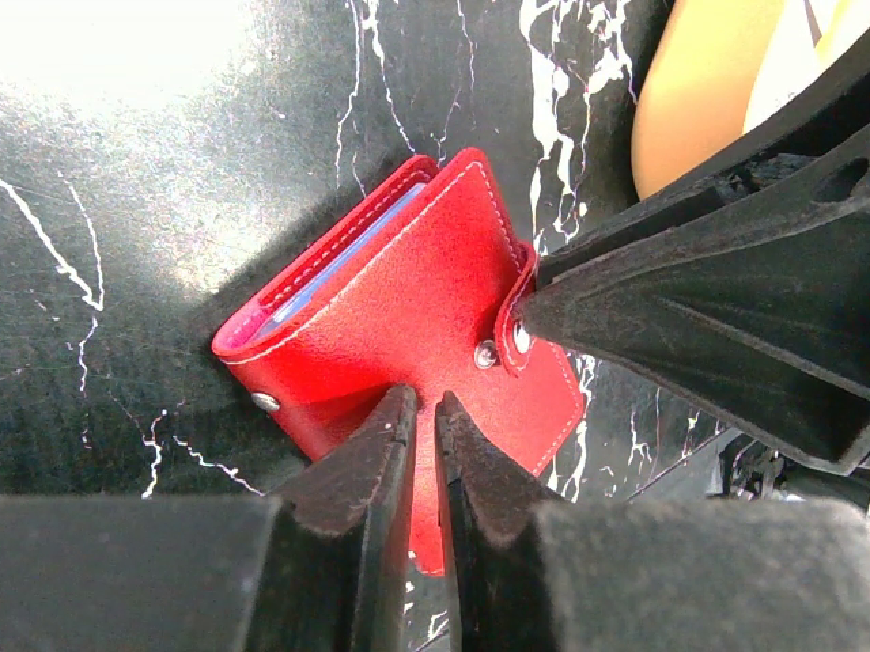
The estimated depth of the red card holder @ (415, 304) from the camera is 142 mm.
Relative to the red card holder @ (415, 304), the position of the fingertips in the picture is lower.
